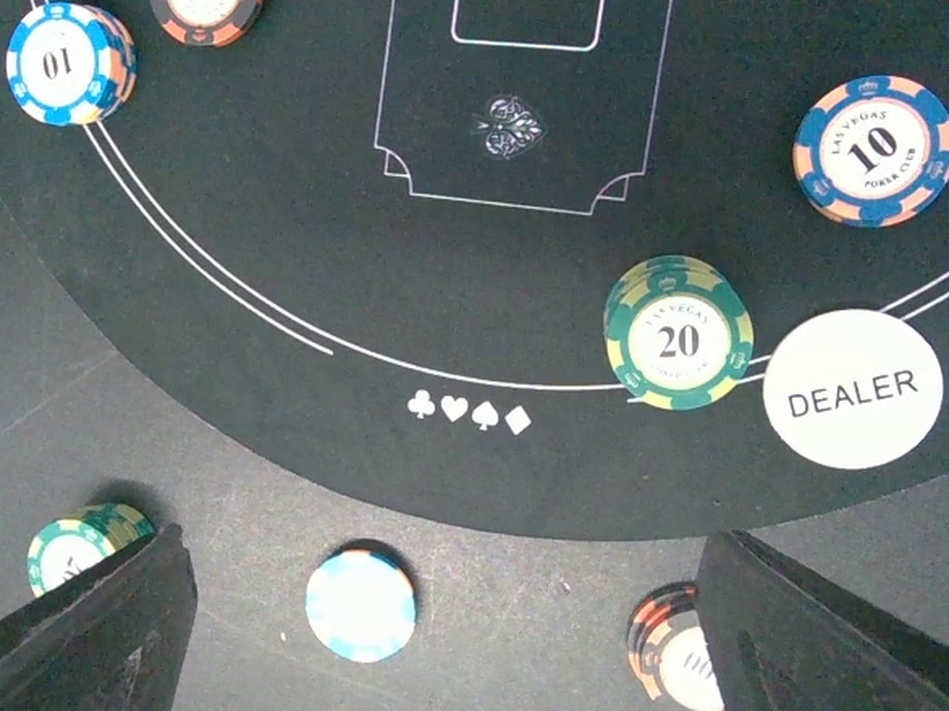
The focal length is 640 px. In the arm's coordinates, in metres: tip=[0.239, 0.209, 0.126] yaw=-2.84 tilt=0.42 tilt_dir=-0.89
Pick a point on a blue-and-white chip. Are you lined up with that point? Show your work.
Blue-and-white chip: pixel (359, 592)
Where the gripper would land: (501, 423)
Gap right in the image: about -0.049 m
Gap up in the image: about -0.060 m
Image right, in the arm's axes = (cos(yaw), sin(yaw)) = (cos(-2.84), sin(-2.84)) = (-0.955, -0.297)
Image up, in the arm's axes = (-sin(yaw), cos(yaw)) = (0.297, -0.955)
Move = gap right * image right + gap up * image up = -0.049 * (-0.955, -0.297) + (-0.060) * (0.297, -0.955) = (0.029, 0.072) m
Goal = tip + move = (0.239, 0.209) + (0.029, 0.072) = (0.268, 0.281) m
Distance to move = sqrt(0.029^2 + 0.072^2) = 0.078 m
Lined up (within 0.02 m)? 0.078 >= 0.02, so no
